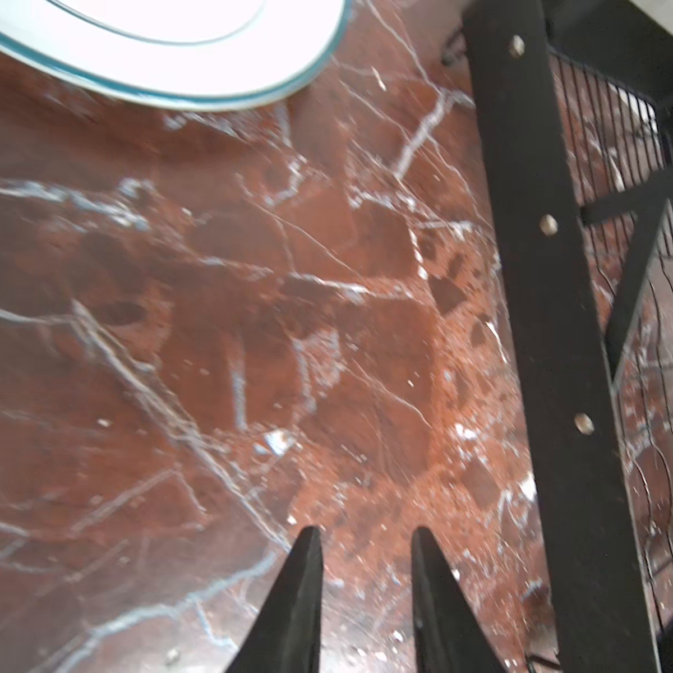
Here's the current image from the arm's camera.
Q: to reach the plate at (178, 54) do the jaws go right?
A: Nope
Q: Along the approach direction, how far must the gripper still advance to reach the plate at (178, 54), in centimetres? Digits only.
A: 13.4
